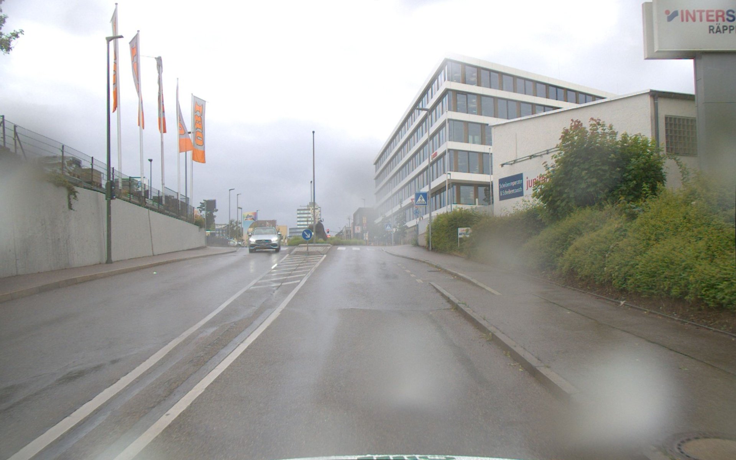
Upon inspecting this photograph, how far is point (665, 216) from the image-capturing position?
1125cm

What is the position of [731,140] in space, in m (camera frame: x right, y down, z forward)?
(8.04, -1.84, 13.91)

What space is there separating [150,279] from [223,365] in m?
11.8

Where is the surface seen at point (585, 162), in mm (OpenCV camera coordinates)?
(6095, -1761, 17855)

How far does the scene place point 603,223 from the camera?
14448mm

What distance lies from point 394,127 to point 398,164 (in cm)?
208

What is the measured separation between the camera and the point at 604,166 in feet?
57.2

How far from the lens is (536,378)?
6.46m

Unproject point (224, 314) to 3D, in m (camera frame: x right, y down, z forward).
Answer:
(-2.67, 1.50, 11.02)

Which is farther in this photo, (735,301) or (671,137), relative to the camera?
(671,137)

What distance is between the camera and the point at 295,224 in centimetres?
3444

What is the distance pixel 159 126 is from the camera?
1384 inches

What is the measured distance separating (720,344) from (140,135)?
95.7ft

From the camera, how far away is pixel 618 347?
7154mm

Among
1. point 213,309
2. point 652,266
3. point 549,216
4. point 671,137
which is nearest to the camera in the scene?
point 652,266

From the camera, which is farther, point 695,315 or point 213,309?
point 213,309

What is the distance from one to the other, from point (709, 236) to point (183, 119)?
3629 cm

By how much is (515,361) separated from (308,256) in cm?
2529

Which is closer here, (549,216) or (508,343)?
(508,343)

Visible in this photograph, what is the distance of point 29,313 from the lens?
36.8 feet

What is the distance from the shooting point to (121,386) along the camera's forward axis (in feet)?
19.8

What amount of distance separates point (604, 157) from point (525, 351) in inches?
440

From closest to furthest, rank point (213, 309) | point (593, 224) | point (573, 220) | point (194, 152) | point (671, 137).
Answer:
point (213, 309) < point (593, 224) < point (573, 220) < point (671, 137) < point (194, 152)
